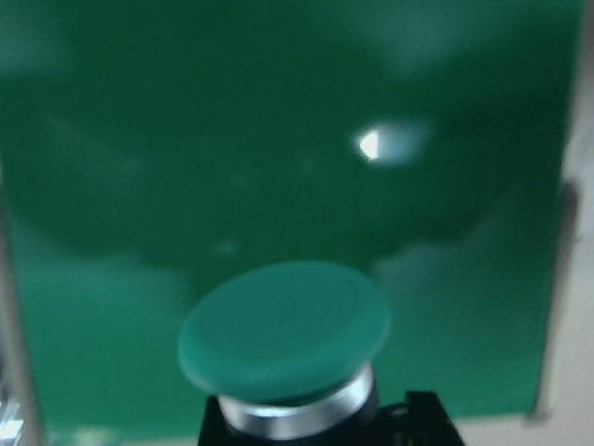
> What is the Euclidean distance between the point at <107, 208> and the point at <301, 322> in cm?
7.5 centimetres
> How far from the camera would you say the point at <224, 391> is in cm?
12.2 centimetres
> Which is at a greater distance from the camera, the point at <362, 430> or the point at <82, 239>?
the point at <82, 239>
> Is the point at <301, 322> farther from the camera than the point at <411, 203>, or is it the other way around?
the point at <411, 203>
> What's the distance from my viewpoint to the point at <107, 208> in cm?
17.8 centimetres
